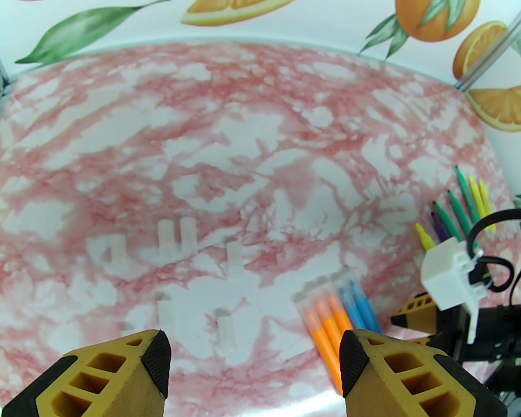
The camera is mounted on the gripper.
Which way, right or left, should the purple pen at pixel [440, 229] be shifted to be centred horizontally in the image?
(A) left
(B) right
(A)
Compared with the gripper, is the yellow pen at pixel [425, 239] farther left?
(A) No
(B) Yes
(A)
